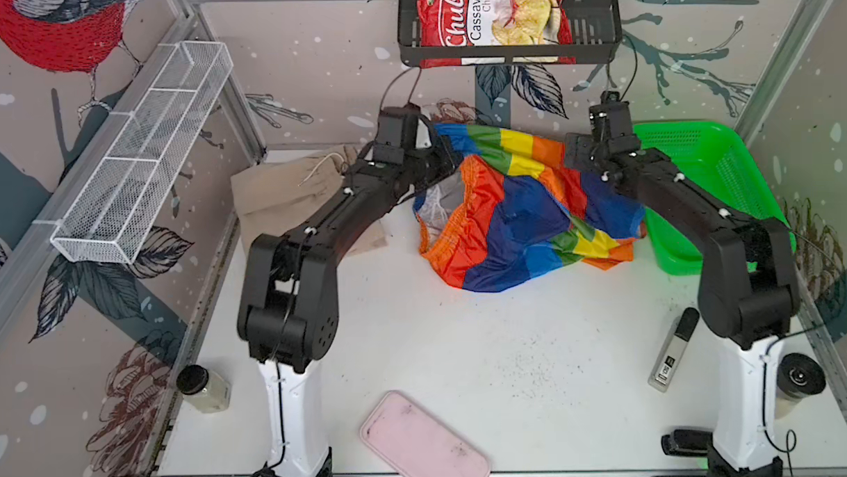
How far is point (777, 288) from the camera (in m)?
0.573
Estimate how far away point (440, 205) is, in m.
1.071
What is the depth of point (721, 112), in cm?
123.5
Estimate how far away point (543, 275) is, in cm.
98.1
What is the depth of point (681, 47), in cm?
110.6
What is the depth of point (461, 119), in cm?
125.2
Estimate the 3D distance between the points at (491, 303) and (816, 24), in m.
0.855
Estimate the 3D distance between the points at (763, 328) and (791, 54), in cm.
71.8
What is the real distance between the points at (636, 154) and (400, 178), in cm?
35.6
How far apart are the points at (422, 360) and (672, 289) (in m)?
0.502
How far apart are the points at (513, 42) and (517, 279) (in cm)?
44.6
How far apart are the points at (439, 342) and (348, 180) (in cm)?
38.2
